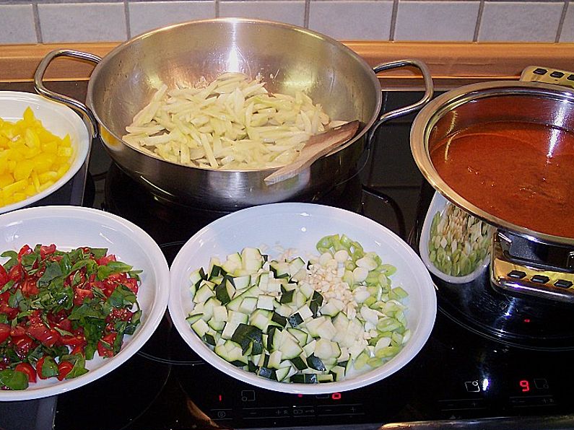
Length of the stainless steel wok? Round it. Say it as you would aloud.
sixteen inches

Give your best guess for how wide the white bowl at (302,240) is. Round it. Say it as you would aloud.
nine inches

